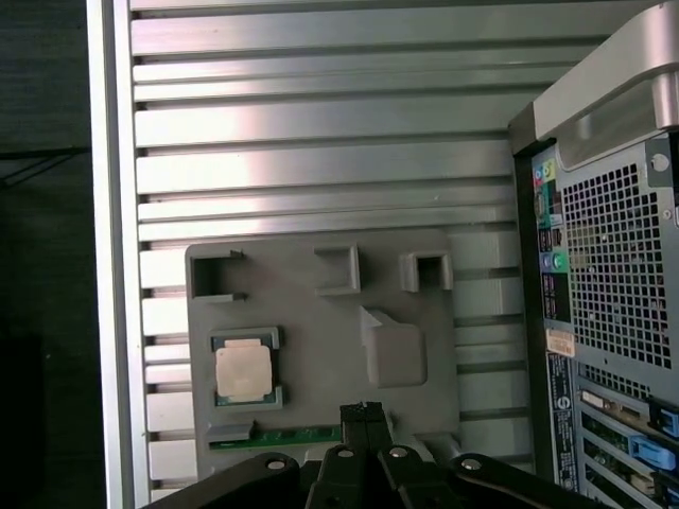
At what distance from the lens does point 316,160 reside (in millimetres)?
358

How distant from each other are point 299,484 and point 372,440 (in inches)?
1.23

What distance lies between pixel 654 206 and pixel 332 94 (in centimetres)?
24.8

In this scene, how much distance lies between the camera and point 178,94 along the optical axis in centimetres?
35.8

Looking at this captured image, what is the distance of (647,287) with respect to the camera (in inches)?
8.90

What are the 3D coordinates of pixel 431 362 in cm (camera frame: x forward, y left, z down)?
(34.9, -7.8, 8.6)

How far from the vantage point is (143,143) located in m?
0.356

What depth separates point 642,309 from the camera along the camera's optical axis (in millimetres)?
231

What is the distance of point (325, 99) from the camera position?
36.0 centimetres

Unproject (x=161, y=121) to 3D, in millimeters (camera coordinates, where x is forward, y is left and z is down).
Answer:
(357, 150, -117)

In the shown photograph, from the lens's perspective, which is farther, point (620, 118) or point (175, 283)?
point (175, 283)

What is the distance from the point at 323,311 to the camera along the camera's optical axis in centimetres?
34.8

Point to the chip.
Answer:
(244, 371)

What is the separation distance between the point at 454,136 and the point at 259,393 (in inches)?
10.60

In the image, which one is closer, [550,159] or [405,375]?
[405,375]

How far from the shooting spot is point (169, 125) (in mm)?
357

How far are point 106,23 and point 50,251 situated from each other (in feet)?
3.444

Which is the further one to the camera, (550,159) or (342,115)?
(342,115)
